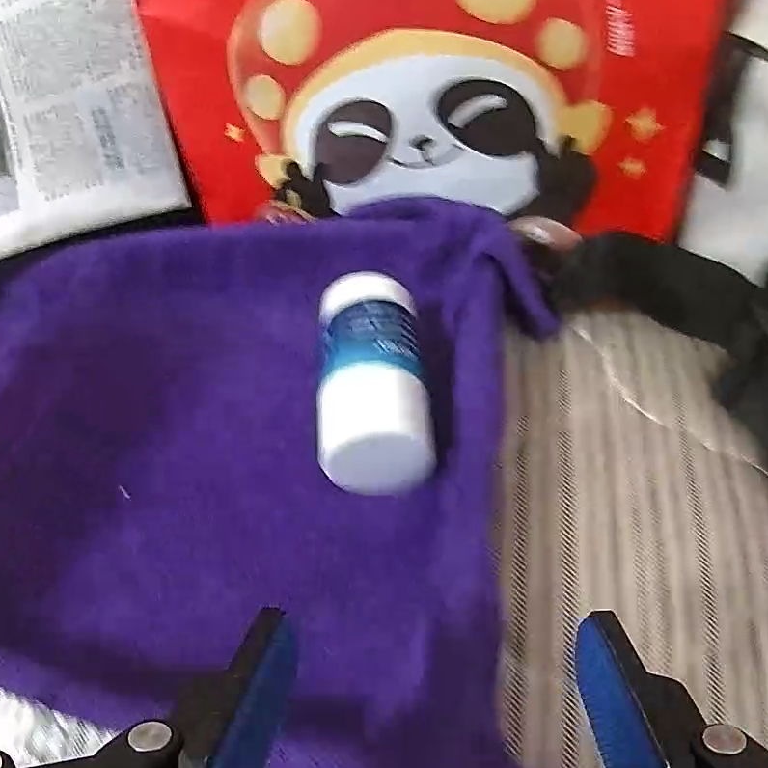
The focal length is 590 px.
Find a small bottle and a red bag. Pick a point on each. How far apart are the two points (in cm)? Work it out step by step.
Small bottle: at (372, 384), depth ≈ 18.6 cm
Red bag: at (425, 8), depth ≈ 16.8 cm
Offset across the image ≈ 14.2 cm
Depth offset = 18.6 − 16.8 = 1.8 cm
Distance = √(offset across the image² + depth offset²) = √(14.2² + 1.8²) = 14.3 cm
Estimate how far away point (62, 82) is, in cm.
19.1
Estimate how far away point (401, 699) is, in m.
0.14
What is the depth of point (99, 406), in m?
0.24
